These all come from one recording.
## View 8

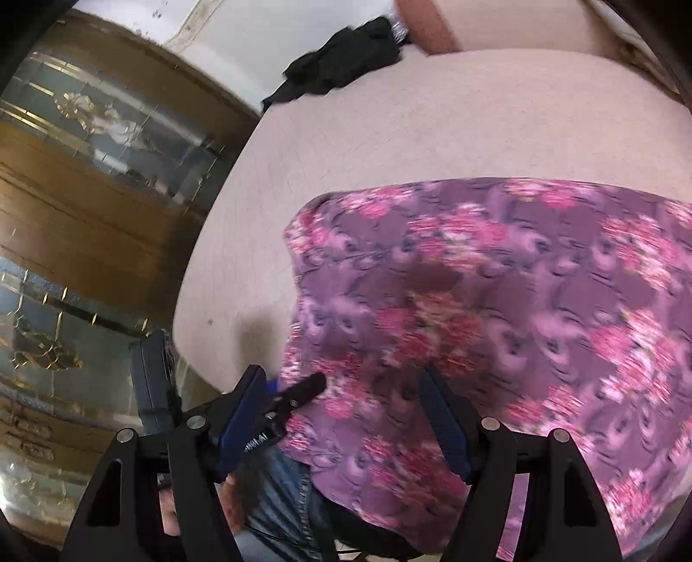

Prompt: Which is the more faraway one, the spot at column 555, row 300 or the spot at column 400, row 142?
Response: spot at column 400, row 142

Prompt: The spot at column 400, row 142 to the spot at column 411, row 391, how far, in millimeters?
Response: 332

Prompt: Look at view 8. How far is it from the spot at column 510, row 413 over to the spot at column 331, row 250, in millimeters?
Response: 208

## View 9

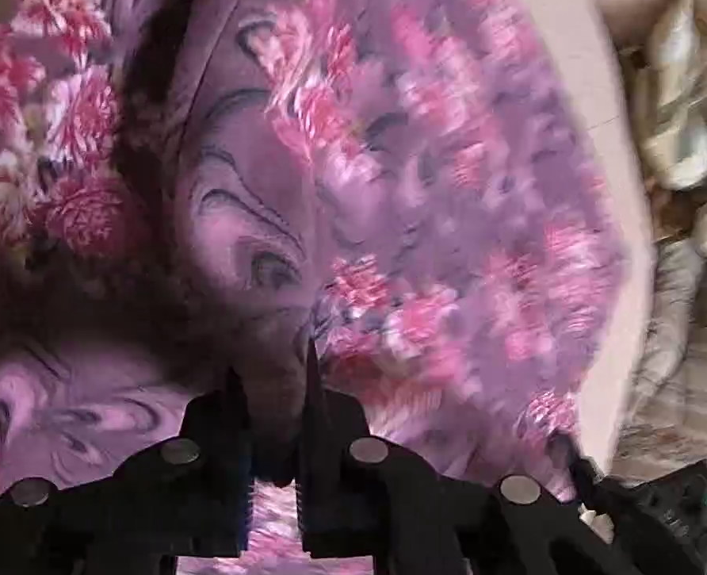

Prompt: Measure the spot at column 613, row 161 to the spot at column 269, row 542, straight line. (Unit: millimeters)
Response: 526

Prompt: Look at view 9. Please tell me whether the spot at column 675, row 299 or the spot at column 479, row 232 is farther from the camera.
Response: spot at column 675, row 299

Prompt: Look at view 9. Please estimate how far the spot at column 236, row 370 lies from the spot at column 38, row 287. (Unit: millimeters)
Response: 50

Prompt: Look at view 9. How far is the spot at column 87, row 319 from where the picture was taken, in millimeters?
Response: 103

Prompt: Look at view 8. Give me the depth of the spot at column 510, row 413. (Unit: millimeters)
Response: 130

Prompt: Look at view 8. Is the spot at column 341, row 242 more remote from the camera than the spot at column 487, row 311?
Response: Yes.

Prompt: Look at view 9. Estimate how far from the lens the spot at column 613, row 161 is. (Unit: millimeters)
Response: 495

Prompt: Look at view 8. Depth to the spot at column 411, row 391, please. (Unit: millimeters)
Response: 176

